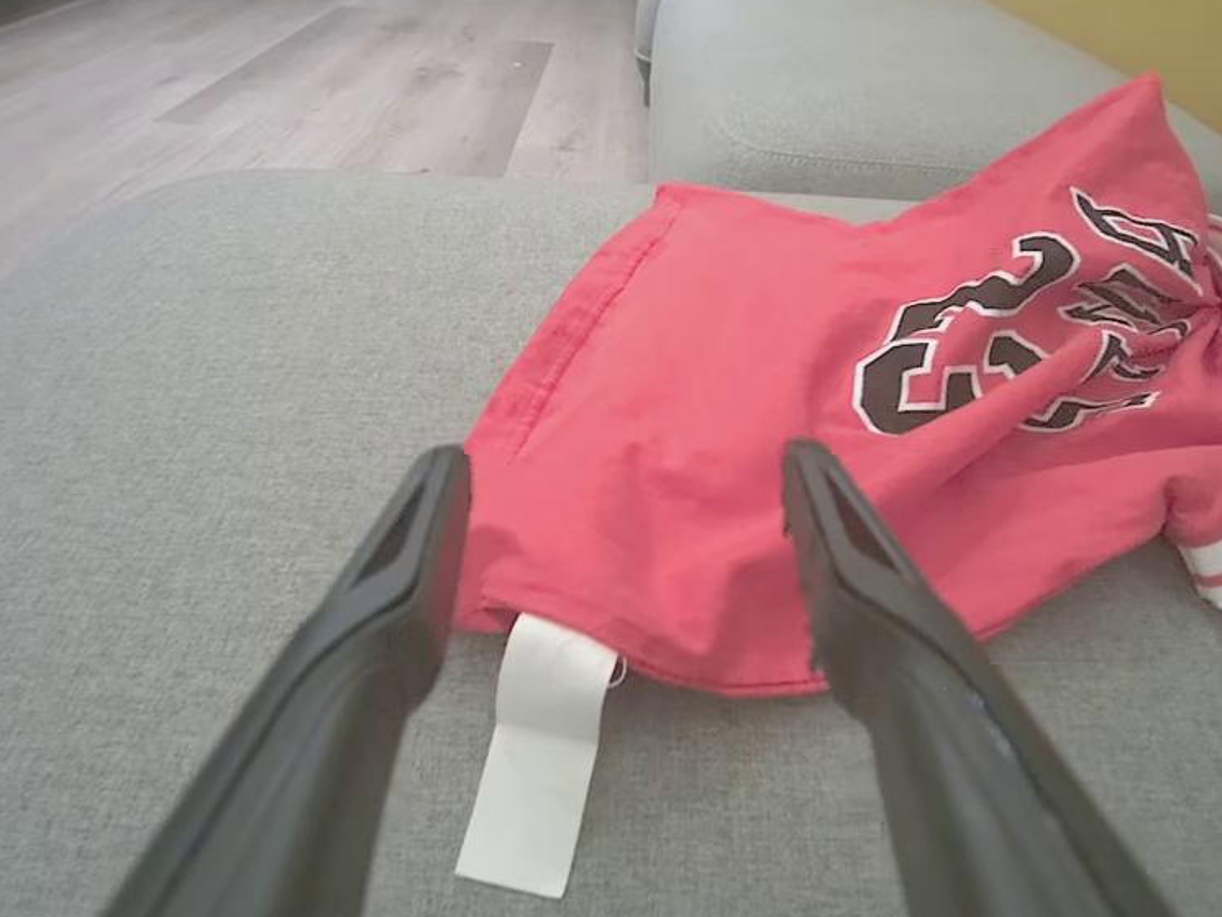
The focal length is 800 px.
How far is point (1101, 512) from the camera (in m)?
0.229
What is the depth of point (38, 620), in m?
0.213
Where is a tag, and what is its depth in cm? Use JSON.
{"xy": [540, 758], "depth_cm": 19.2}
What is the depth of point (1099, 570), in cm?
24.1
